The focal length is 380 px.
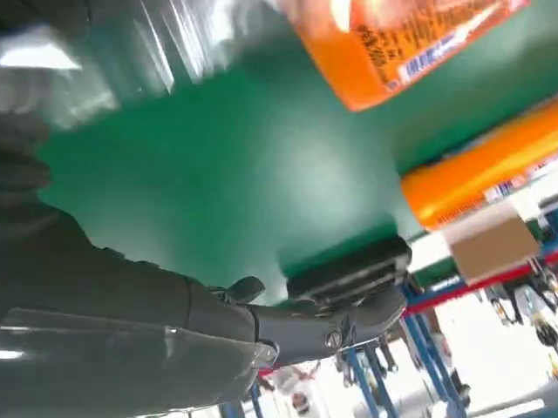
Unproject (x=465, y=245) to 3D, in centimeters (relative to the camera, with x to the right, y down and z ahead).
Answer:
(56.3, 10.9, 109.1)

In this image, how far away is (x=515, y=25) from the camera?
27.7 cm

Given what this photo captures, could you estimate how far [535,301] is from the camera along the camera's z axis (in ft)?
10.690

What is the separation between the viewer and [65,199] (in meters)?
0.298

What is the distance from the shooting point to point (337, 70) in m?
0.156

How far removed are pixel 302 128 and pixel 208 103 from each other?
9.2 centimetres

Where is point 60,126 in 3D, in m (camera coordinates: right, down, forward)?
(-0.127, -0.048, 0.229)

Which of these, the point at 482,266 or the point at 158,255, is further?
the point at 482,266

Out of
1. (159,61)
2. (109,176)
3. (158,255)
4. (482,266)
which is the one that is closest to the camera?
(159,61)

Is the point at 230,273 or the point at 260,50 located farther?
the point at 230,273

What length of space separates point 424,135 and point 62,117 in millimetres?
326

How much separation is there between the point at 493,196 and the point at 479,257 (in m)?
0.760

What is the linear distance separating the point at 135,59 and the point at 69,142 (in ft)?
0.255

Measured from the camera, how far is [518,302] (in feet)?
11.006

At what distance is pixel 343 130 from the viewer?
0.335 metres

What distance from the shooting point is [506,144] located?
378 millimetres

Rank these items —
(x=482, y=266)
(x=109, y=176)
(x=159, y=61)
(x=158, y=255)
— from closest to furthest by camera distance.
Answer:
(x=159, y=61) → (x=109, y=176) → (x=158, y=255) → (x=482, y=266)

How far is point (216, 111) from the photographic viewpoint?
0.260 metres

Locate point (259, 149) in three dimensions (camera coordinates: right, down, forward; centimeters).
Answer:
(-1.6, -5.0, 32.1)

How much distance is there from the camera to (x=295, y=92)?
269 millimetres

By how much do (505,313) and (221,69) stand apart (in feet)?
13.234

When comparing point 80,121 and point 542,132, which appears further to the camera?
point 542,132

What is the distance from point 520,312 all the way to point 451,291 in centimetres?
167.8
